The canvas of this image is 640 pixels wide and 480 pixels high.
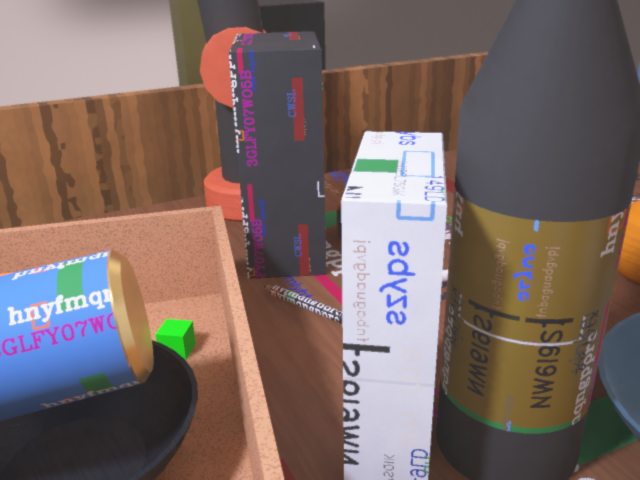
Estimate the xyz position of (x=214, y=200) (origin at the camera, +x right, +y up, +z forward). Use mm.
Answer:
(-106, 40, 628)

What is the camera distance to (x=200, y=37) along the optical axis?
151.6 centimetres

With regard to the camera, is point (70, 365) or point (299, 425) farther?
point (299, 425)

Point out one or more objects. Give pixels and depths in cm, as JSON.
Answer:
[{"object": "pen", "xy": [306, 303], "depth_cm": 47.1}, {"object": "box", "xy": [280, 152], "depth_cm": 47.5}]

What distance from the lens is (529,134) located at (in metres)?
0.24

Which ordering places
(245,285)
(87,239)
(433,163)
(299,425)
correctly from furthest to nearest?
(245,285) → (87,239) → (299,425) → (433,163)

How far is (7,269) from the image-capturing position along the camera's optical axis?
17.62 inches

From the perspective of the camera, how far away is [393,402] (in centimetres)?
27.2

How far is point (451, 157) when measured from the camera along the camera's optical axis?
798 mm

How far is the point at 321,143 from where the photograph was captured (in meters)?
0.47

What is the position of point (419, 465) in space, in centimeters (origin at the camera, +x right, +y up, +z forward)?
(4.5, -10.3, 28.5)

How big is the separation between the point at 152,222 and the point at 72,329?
19.7 centimetres

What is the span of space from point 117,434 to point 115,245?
0.16 meters

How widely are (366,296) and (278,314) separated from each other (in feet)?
0.75

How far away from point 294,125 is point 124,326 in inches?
9.44

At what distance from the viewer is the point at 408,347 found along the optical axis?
0.846ft

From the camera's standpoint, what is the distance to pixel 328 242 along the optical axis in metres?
0.58

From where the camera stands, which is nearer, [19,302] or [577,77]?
[577,77]
